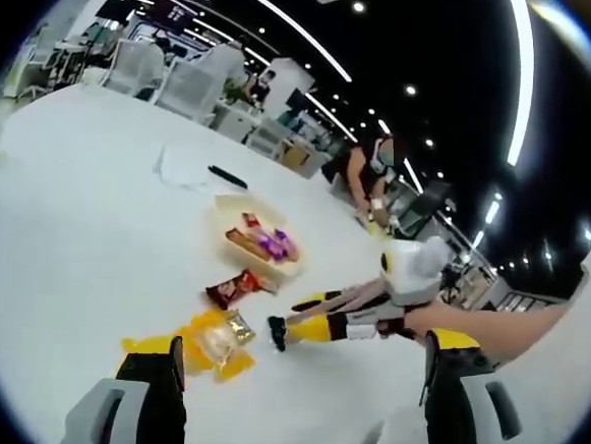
viewer distance to the black pen at column 228, row 176: 20.9 in
viewer distance to the point at column 140, row 260: 7.9 in
viewer distance to the point at column 402, row 93: 130.1 in
